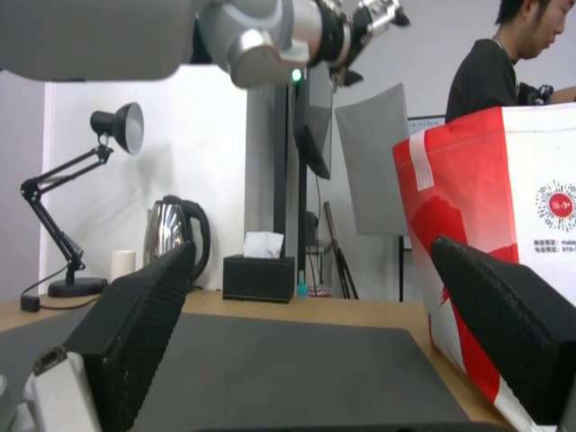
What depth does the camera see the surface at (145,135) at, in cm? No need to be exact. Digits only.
107
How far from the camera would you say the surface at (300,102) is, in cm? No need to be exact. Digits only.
91
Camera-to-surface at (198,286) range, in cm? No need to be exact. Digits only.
100
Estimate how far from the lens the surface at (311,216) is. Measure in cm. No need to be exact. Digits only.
210
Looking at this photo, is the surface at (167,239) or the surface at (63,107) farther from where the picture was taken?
surface at (63,107)
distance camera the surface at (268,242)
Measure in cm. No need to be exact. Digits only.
92
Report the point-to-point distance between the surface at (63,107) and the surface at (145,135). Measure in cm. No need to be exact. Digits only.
39
